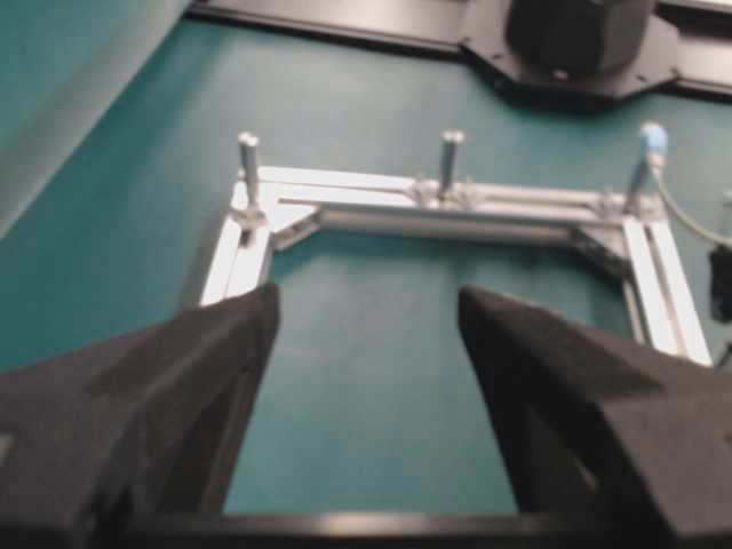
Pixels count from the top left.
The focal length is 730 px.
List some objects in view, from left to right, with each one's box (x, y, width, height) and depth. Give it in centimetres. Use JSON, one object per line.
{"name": "silver aluminum frame", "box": [200, 167, 513, 199], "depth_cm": 51.7}
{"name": "metal rod", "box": [238, 133, 22, 75], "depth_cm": 47.3}
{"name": "metal rod", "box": [439, 130, 27, 70], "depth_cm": 48.0}
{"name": "metal rod", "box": [623, 159, 26, 56], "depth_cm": 48.9}
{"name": "blue plastic cap", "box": [640, 122, 29, 35], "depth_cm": 46.6}

